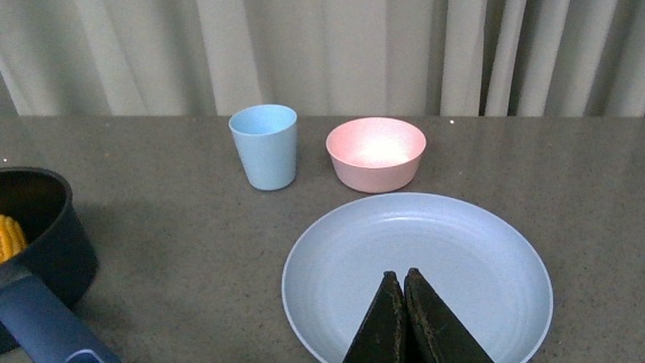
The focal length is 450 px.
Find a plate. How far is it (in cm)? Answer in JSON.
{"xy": [484, 269], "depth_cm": 41.3}
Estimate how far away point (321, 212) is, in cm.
49.7
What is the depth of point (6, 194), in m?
0.438
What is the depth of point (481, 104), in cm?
69.9
